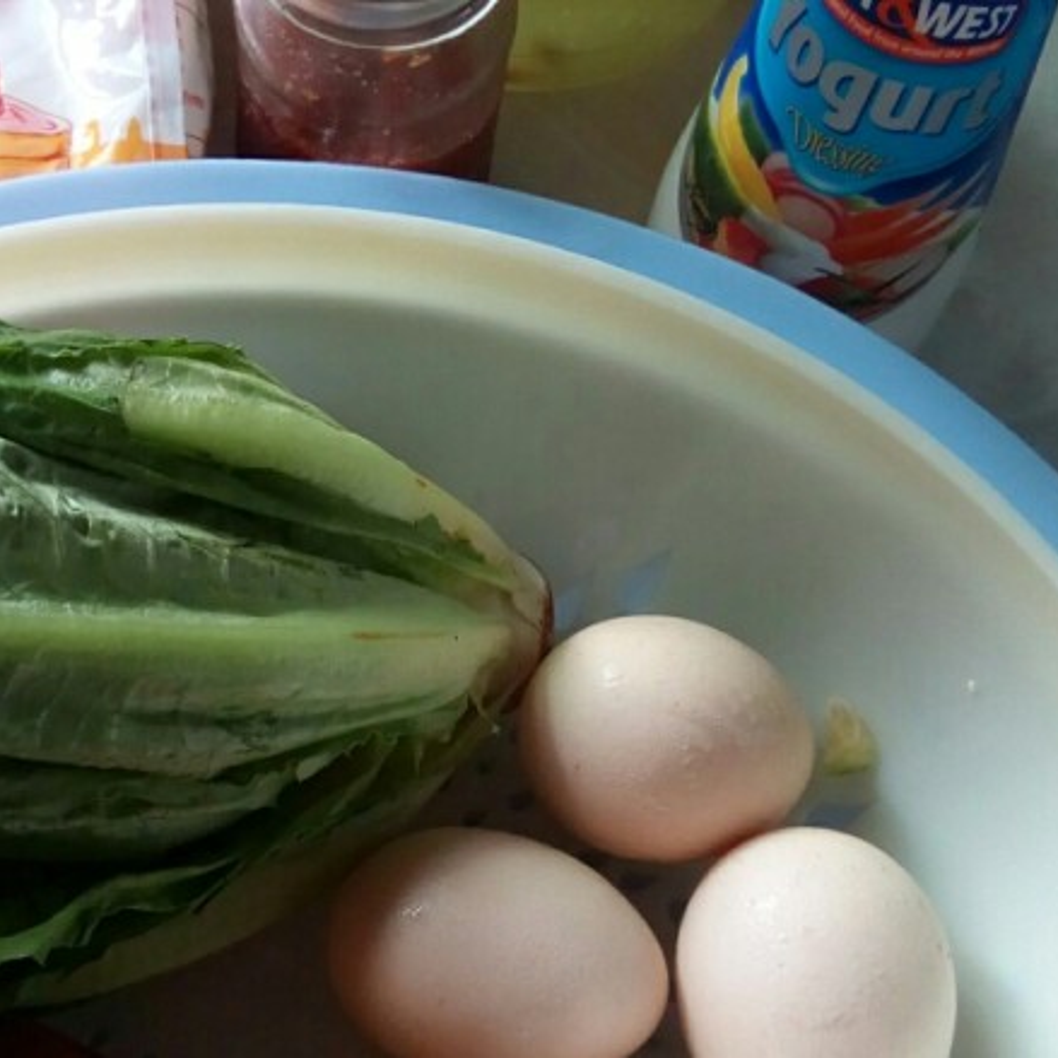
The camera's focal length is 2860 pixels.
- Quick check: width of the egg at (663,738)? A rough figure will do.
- about 4 centimeters
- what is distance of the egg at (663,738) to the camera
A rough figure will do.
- about 52 centimeters
